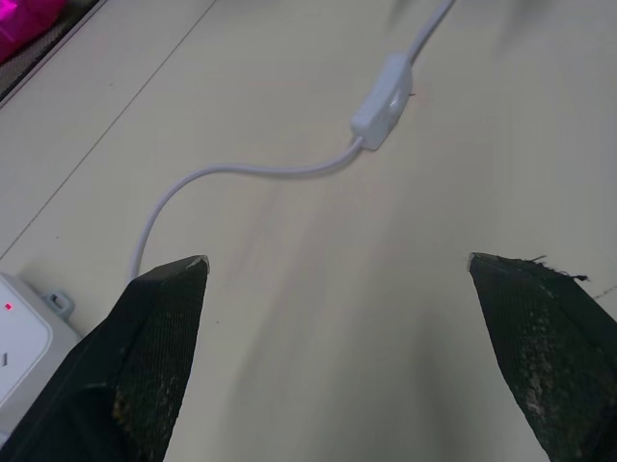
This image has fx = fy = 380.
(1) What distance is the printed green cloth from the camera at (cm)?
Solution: I can't spot any printed green cloth.
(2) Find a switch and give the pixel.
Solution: (383, 100)
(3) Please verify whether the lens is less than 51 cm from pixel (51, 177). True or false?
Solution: true
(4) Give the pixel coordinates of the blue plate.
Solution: I don't see a blue plate.
